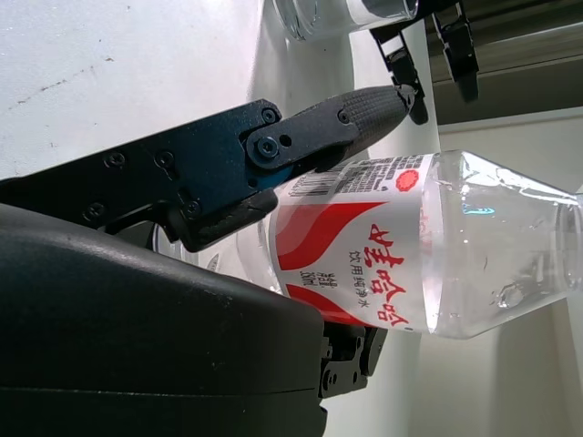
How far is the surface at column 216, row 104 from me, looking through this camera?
about 19.8 centimeters

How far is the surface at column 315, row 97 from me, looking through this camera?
about 31.2 centimeters

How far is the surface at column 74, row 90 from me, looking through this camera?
about 12.9 centimeters

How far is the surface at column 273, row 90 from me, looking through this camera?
about 25.1 centimeters

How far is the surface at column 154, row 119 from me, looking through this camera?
about 16.1 centimeters

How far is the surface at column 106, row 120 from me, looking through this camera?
about 14.0 centimeters

